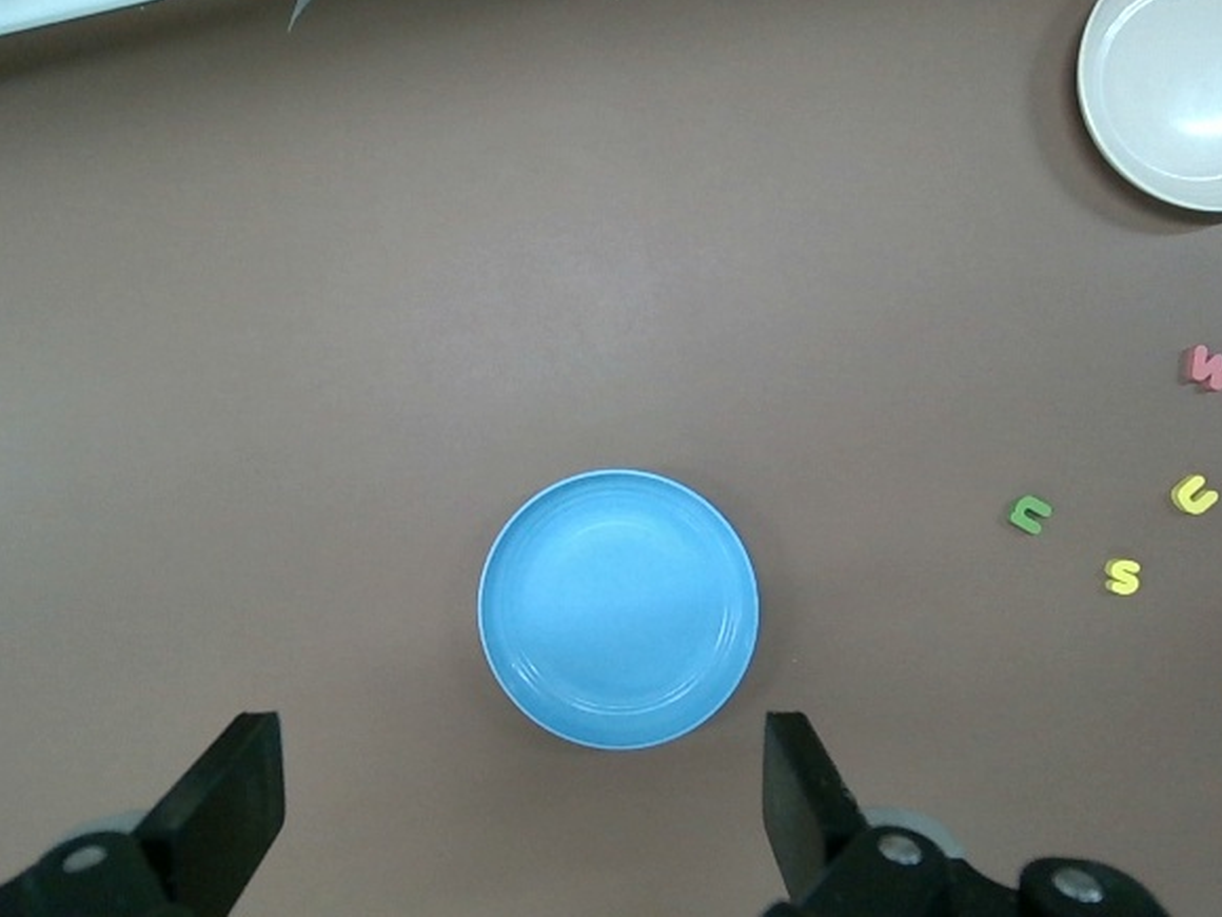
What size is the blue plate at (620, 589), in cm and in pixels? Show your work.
Physical size ≈ 19.6 cm
Edge pixels: (479, 609), (757, 609)
Size in pixels = 757 - 479 = 278 px
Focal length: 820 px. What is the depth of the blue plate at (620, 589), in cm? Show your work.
Distance from the camera = focal length · physical size / size in pixels = 820 · 19.6 / 278 = 57.8 cm
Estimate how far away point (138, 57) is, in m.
0.614
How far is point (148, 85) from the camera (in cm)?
61.3
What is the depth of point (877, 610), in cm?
58.9
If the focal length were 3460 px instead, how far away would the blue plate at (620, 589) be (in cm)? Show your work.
Distance from the camera = focal length · physical size / size in pixels = 3460 · 19.6 / 278 = 243.9 cm
